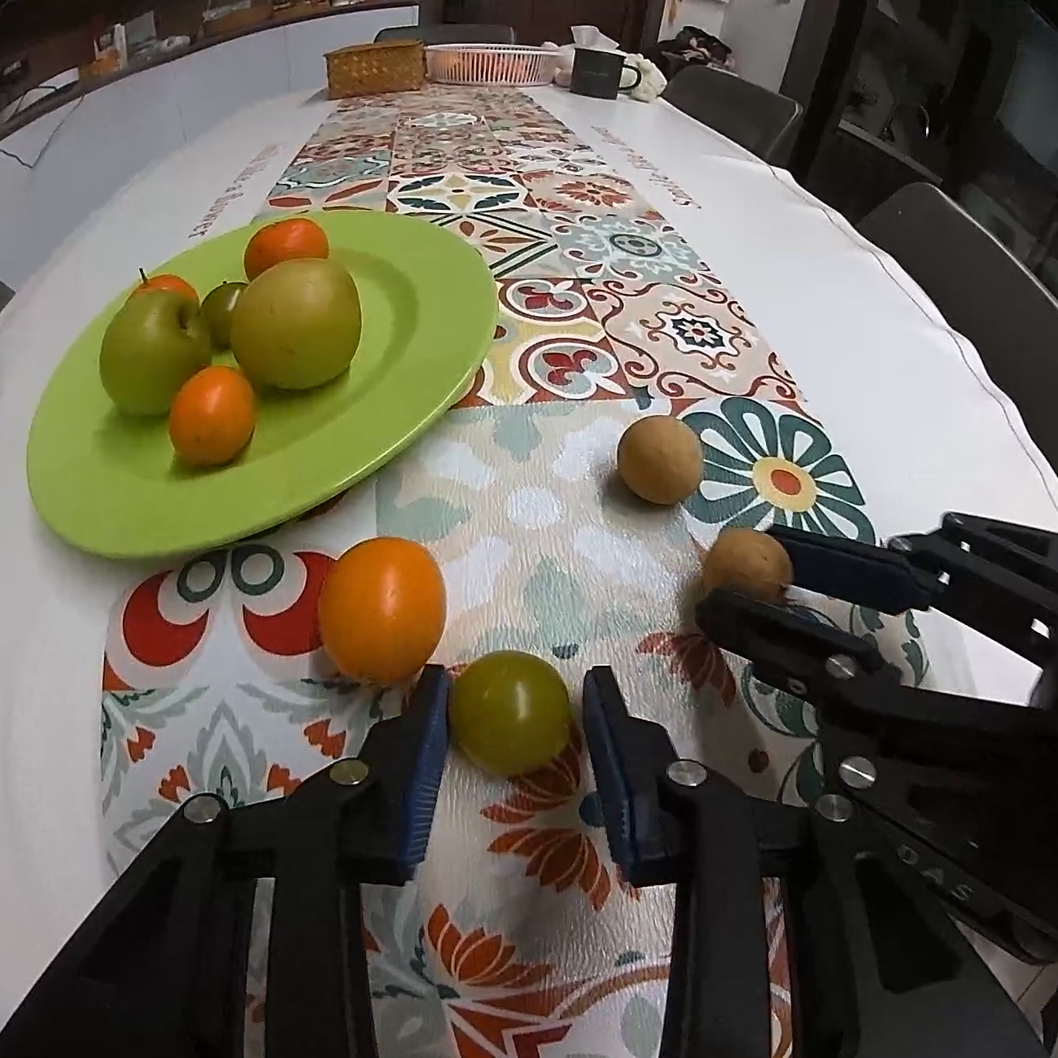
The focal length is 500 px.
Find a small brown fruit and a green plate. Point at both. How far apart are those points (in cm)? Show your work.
Small brown fruit: pixel (660, 453), depth ≈ 14.4 cm
Green plate: pixel (108, 487), depth ≈ 13.4 cm
Gap in the image plane ≈ 18.9 cm
Depth gap = 14.4 − 13.4 = 1.0 cm
Straight-line distance = √(gap in the image plane² + depth gap²) = √(18.9² + 1.0²) = 18.9 cm
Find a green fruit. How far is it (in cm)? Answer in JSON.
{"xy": [158, 339], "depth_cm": 13.2}
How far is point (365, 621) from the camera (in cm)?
10.7
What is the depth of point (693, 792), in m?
0.07
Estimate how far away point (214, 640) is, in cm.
12.8
